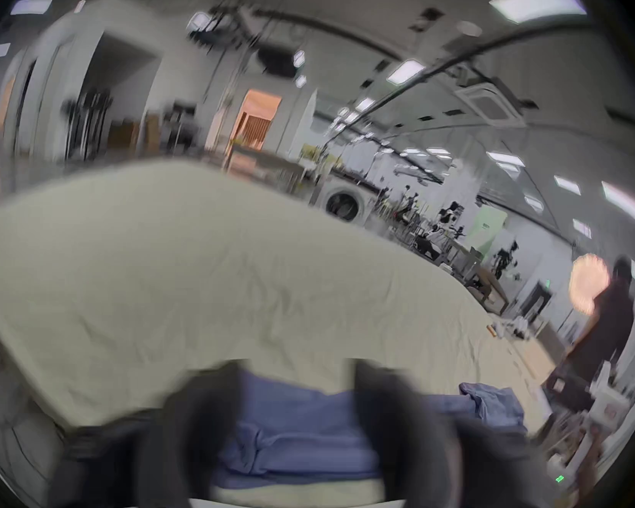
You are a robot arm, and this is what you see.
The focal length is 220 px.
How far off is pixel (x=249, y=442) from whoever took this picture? Approximately 15.2 cm
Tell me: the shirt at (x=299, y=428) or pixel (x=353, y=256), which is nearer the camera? The shirt at (x=299, y=428)
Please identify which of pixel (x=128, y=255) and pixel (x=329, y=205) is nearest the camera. Pixel (x=128, y=255)
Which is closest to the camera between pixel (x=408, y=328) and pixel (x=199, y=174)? Pixel (x=408, y=328)
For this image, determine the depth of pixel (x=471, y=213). Approximately 651.8 cm
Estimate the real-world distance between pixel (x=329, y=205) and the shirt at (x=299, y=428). Approximately 222.2 cm
